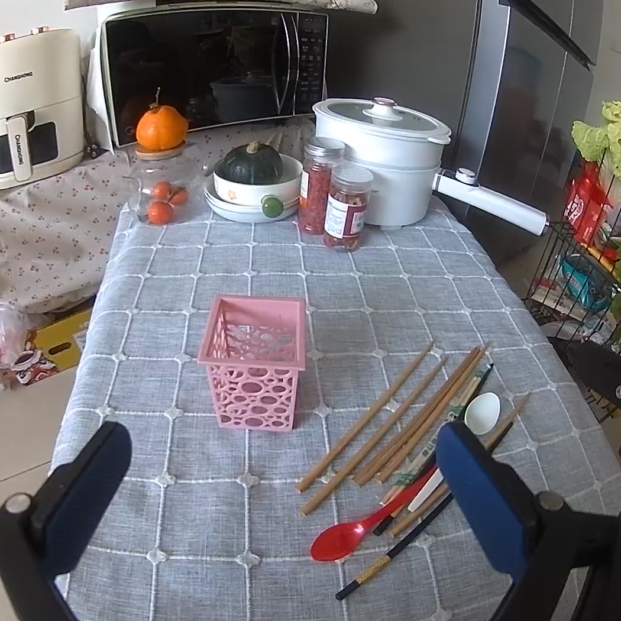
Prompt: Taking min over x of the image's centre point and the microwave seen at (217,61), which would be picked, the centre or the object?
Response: the object

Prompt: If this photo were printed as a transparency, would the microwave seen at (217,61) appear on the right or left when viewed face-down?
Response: right

